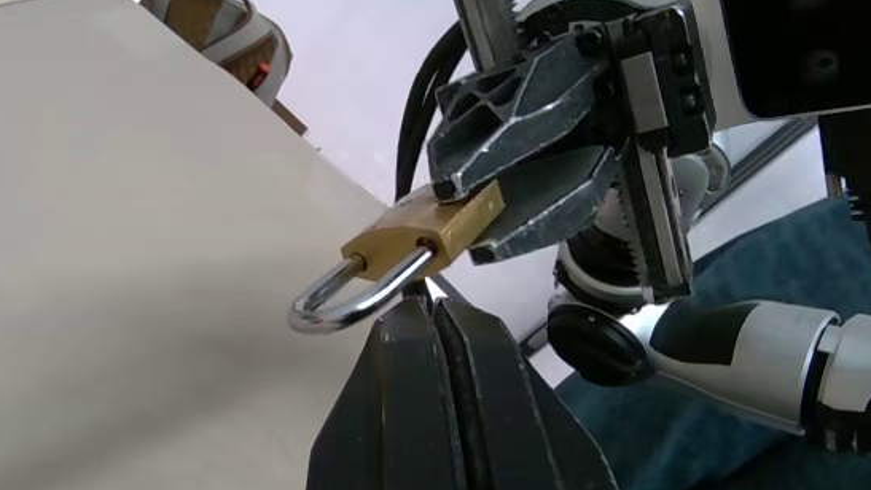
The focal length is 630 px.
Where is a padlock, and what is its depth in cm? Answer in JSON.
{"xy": [422, 233], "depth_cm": 10.0}
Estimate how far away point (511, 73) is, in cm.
13.3
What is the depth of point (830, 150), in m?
0.16
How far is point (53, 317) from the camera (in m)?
0.28
